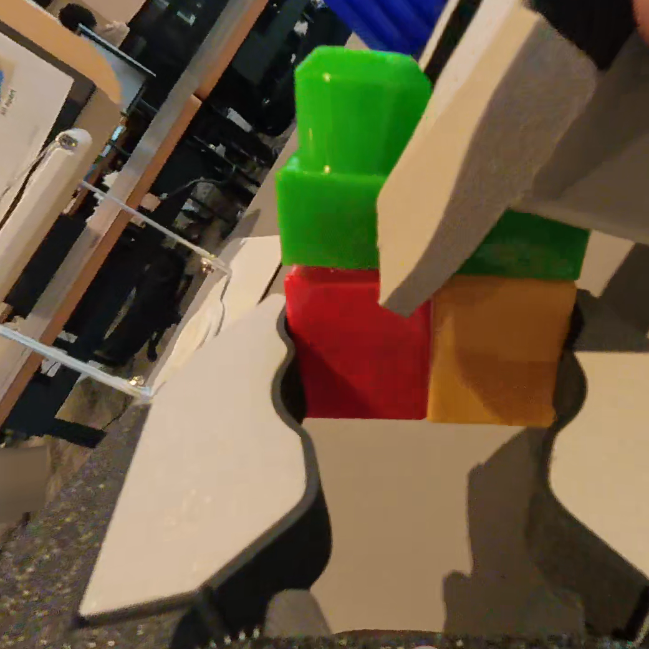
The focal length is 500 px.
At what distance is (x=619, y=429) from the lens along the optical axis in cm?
7.4

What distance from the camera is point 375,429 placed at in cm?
24.2

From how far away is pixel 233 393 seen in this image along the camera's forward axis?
3.77 inches

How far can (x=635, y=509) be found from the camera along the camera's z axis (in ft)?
0.201

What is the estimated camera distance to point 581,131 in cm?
7.3

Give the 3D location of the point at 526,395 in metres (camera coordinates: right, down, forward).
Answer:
(0.048, 0.017, 0.110)

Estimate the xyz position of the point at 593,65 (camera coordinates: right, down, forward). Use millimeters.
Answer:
(36, -35, 62)

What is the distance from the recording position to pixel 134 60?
97.37 inches

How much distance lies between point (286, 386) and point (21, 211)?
42.6cm

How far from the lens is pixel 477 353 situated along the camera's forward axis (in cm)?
10.8

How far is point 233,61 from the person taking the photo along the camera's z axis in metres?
1.662

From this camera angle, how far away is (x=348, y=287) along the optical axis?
4.29 inches

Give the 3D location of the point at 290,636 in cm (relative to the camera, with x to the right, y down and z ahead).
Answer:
(-0.3, 3.5, 5.6)
